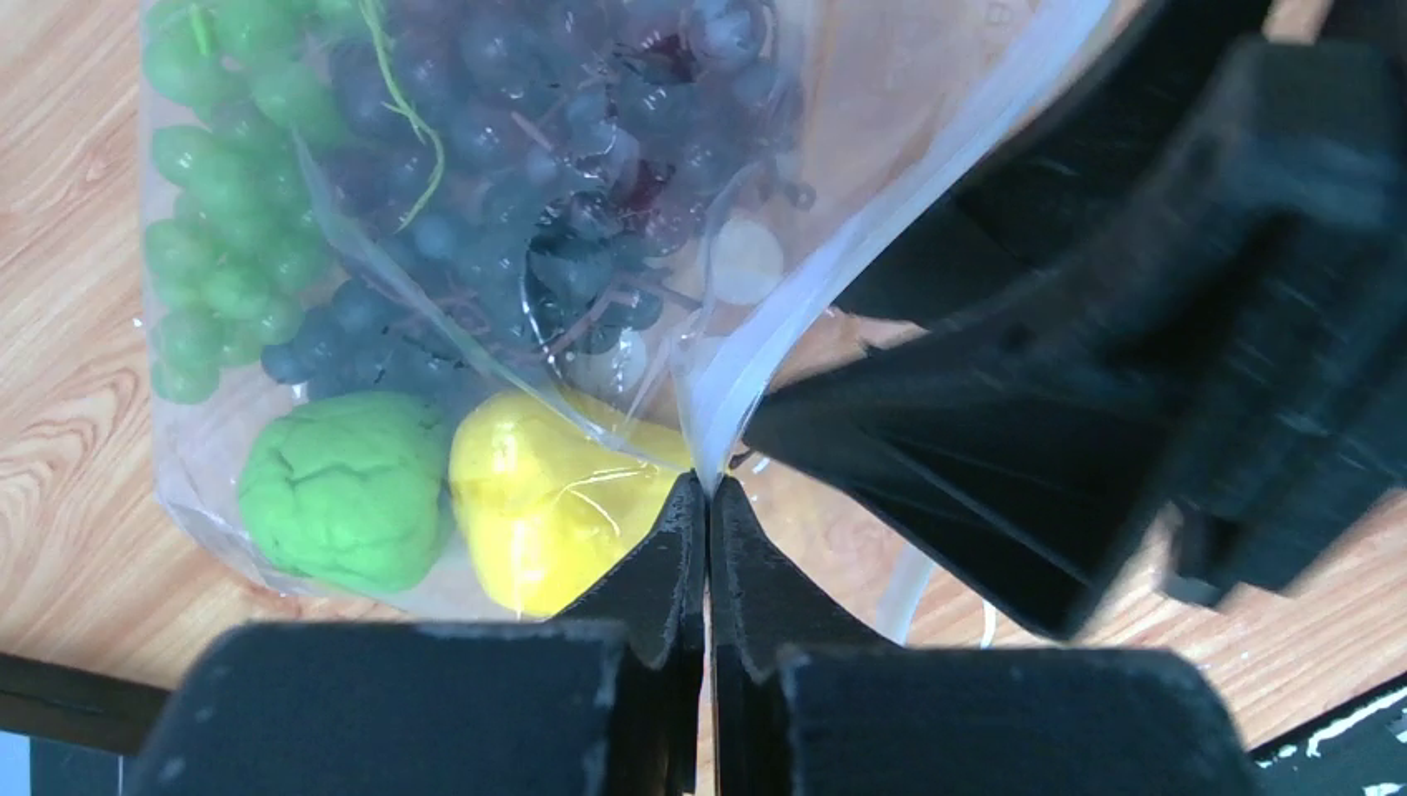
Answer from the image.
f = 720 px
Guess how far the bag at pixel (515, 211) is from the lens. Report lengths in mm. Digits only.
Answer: 196
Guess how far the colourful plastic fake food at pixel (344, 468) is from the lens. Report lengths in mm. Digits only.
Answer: 213
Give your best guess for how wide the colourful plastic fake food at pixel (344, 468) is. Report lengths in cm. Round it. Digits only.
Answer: 6
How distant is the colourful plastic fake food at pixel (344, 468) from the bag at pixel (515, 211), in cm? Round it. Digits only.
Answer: 9
